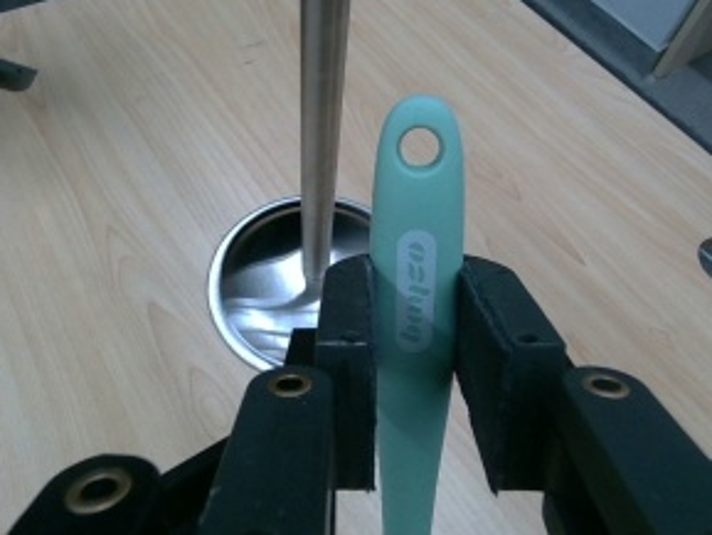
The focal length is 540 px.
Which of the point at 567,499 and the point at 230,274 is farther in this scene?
the point at 230,274

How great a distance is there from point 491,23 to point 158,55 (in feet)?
1.06

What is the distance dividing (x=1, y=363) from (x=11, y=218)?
112mm

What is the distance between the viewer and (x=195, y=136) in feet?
1.42

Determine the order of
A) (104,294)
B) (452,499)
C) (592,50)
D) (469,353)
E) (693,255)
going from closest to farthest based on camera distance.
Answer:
1. (469,353)
2. (452,499)
3. (104,294)
4. (693,255)
5. (592,50)

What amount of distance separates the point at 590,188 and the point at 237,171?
284mm

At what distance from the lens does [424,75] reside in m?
0.49

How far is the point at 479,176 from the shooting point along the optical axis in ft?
1.41

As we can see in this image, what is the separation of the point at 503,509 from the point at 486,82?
362mm

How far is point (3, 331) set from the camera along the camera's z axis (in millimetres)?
340

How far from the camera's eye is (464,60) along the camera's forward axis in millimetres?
503

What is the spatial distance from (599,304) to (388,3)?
1.197ft

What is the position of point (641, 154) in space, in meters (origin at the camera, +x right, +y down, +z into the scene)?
(0.248, -0.098, 0.456)

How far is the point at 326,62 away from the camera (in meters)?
0.21

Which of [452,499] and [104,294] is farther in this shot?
[104,294]

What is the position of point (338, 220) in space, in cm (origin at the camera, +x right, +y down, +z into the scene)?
(-1.2, -3.5, 39.7)

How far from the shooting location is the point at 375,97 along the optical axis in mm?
470

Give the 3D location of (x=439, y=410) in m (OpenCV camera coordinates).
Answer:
(0.018, 0.031, 0.116)

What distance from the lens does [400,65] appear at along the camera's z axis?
0.49 metres

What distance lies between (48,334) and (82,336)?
0.85 inches

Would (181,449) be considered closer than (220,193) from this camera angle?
Yes

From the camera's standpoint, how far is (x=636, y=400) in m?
0.07

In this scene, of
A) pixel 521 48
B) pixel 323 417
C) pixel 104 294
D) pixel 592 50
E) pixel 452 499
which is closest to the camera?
pixel 323 417
